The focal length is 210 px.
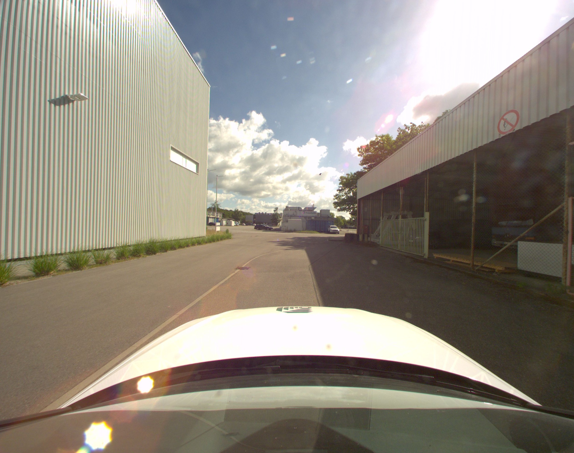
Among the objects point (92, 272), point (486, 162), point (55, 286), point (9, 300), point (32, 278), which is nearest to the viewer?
point (9, 300)

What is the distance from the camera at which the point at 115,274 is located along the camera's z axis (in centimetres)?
615

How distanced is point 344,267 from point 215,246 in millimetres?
9525

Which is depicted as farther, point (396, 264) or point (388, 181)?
point (388, 181)

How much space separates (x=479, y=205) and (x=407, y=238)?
13.9 metres

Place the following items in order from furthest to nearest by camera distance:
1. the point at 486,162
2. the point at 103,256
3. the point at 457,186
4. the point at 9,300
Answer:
1. the point at 457,186
2. the point at 486,162
3. the point at 103,256
4. the point at 9,300

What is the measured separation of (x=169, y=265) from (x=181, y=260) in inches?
45.7

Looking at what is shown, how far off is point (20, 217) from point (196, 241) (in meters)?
7.35

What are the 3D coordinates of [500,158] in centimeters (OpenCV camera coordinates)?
(1126, -354, 1156)

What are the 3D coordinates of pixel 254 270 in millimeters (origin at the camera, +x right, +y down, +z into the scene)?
(-1278, 1568, 7565)

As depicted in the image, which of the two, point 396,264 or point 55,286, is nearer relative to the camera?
point 55,286

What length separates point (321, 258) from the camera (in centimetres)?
964

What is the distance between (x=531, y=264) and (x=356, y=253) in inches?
249

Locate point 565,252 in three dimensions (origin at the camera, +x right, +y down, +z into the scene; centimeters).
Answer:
(593, 58, 464)

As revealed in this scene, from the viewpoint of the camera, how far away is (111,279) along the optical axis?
558 cm

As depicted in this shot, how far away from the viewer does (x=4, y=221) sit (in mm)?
6497

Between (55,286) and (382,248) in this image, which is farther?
(382,248)

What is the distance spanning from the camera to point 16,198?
675 centimetres

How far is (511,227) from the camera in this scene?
10.9m

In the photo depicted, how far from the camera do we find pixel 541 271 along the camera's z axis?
5.65m

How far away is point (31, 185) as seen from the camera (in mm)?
7114

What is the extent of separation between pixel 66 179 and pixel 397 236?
15.5m

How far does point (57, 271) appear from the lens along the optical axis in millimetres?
5756
